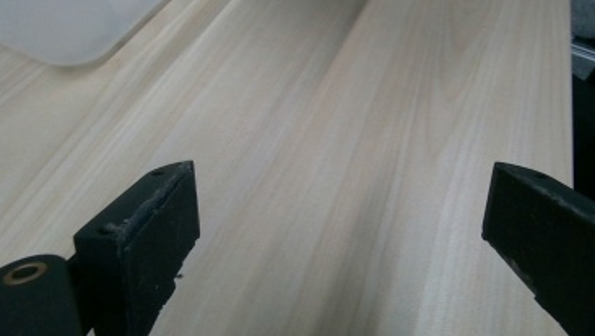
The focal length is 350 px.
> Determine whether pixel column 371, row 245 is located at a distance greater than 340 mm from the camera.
No
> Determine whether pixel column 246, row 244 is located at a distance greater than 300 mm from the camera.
No
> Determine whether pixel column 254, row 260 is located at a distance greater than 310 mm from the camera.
No
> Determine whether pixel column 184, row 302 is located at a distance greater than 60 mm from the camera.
Yes
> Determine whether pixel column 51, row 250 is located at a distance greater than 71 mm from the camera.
Yes
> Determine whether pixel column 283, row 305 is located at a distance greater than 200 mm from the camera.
No
